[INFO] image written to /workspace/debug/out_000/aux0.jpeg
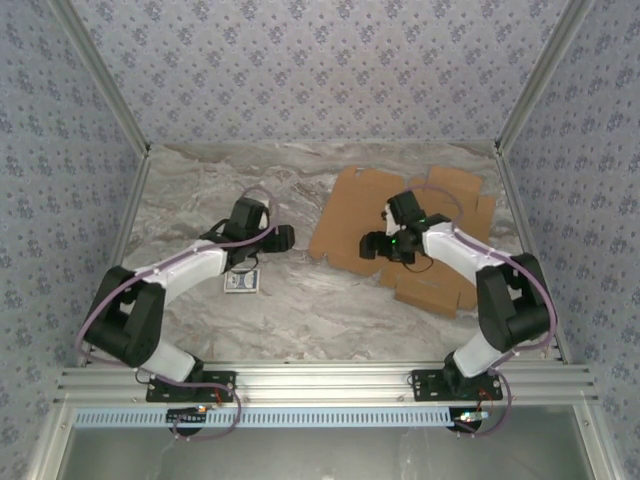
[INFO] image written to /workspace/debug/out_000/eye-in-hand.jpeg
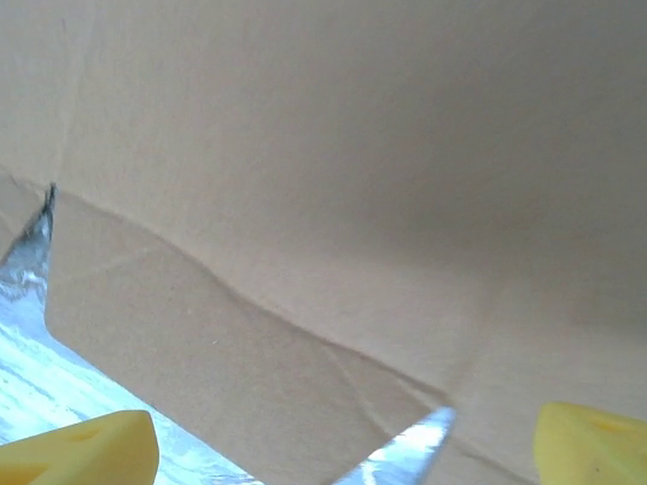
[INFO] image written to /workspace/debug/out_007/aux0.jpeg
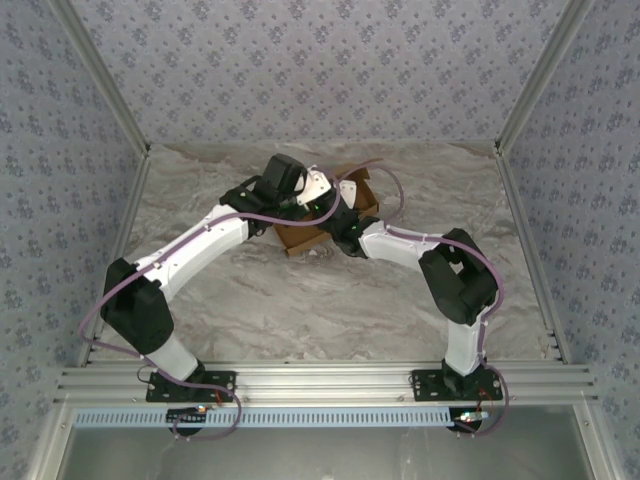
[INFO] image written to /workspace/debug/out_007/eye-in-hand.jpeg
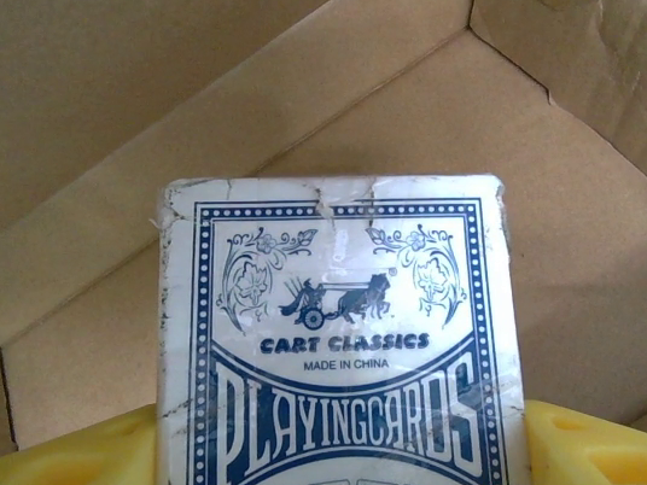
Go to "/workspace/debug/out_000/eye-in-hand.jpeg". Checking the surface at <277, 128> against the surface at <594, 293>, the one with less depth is the surface at <594, 293>.
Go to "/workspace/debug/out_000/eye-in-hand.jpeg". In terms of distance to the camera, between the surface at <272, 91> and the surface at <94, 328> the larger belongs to the surface at <94, 328>.
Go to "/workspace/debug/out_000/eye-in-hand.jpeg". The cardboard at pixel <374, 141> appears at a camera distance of 0.135 metres.
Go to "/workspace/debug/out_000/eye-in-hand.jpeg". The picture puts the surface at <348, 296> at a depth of 0.143 metres.
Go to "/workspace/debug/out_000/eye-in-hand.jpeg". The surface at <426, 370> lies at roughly 0.137 metres from the camera.
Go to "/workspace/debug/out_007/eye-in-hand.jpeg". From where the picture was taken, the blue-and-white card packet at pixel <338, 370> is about 0.078 metres away.
